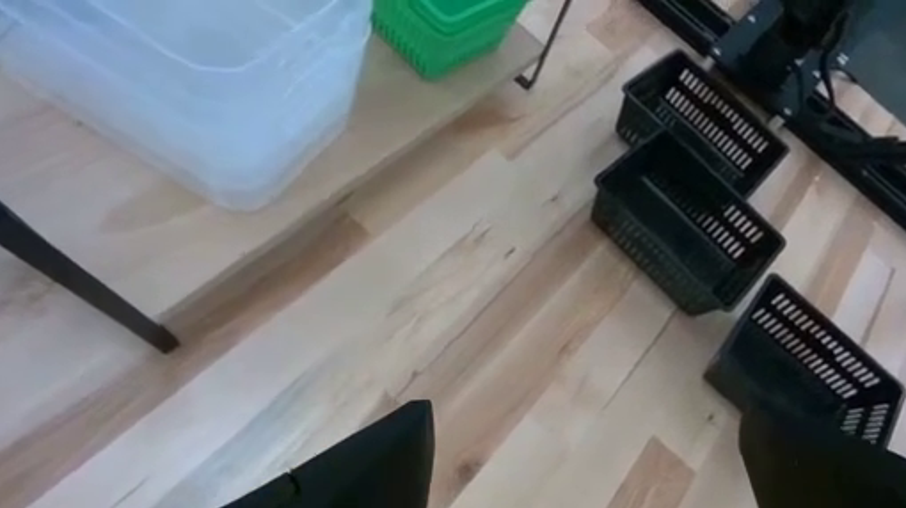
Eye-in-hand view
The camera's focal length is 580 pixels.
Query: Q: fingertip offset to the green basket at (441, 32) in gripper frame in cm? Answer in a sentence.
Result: It needs 7.9 cm left, 11.4 cm up and 36.6 cm forward.
